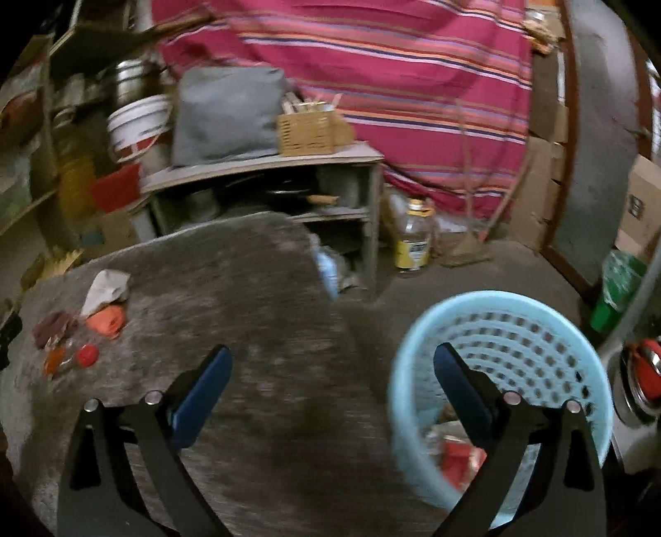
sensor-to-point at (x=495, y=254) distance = 122.3 cm
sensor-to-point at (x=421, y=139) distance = 100.4 cm
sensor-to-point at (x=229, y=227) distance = 41.8 cm
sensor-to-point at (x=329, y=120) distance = 64.2 cm
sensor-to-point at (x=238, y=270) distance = 31.7 cm
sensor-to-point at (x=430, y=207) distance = 102.9 cm
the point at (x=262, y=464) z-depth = 13.2 cm
